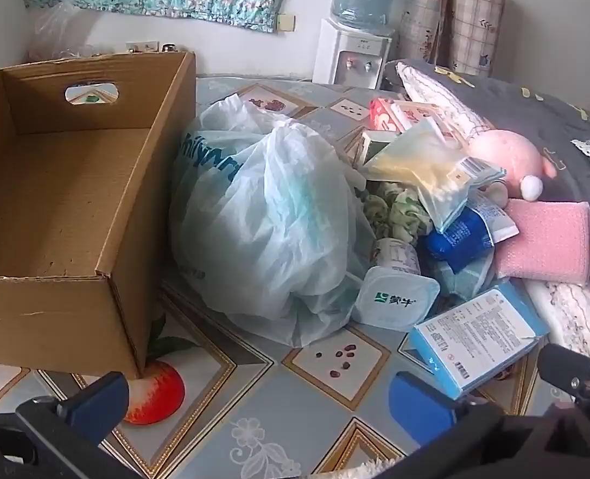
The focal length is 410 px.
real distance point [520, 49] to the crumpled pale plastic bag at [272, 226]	2.343m.
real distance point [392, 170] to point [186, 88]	0.236m.
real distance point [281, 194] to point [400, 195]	0.154m.
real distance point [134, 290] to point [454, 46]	2.050m.
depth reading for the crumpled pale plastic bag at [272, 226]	0.290m.
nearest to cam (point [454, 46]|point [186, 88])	Point [186, 88].
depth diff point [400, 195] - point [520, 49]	-1.489m.
